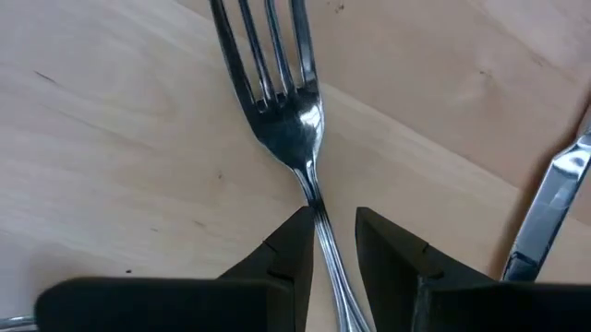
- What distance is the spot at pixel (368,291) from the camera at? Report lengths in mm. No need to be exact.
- 86 mm
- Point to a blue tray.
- not in frame
